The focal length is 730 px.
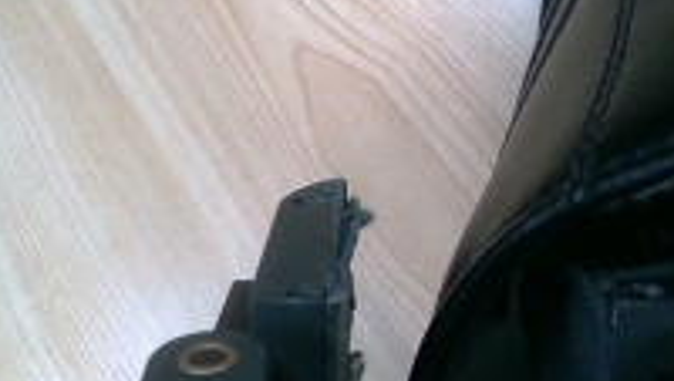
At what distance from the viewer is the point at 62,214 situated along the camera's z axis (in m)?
0.211

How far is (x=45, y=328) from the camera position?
0.672 ft

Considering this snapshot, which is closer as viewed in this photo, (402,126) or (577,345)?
(577,345)

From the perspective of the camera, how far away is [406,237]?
16.9 cm

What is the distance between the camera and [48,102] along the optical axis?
0.727ft

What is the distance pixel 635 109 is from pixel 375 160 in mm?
111

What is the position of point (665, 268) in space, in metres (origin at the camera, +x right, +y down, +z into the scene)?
(0.032, 0.008, 0.070)

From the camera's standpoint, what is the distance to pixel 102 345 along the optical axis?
0.643 feet

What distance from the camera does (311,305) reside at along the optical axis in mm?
81

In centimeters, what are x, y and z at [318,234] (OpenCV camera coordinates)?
(-0.2, 0.6, 9.6)

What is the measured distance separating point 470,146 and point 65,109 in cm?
12.2

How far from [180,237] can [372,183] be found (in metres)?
0.054

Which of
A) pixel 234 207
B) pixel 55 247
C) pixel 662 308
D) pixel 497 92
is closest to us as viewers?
pixel 662 308

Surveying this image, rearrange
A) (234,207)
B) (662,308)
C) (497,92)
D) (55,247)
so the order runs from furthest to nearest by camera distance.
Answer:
1. (55,247)
2. (234,207)
3. (497,92)
4. (662,308)

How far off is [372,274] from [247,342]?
93 mm

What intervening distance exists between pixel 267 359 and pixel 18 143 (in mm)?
173

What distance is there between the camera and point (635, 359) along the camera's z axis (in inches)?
2.89

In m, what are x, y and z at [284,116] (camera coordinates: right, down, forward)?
(-0.013, -0.019, 0.188)

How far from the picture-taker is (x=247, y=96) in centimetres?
19.4

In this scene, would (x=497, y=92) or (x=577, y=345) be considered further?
(x=497, y=92)

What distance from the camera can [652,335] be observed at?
0.073m

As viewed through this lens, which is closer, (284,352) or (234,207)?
(284,352)

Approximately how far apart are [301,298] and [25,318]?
153 mm
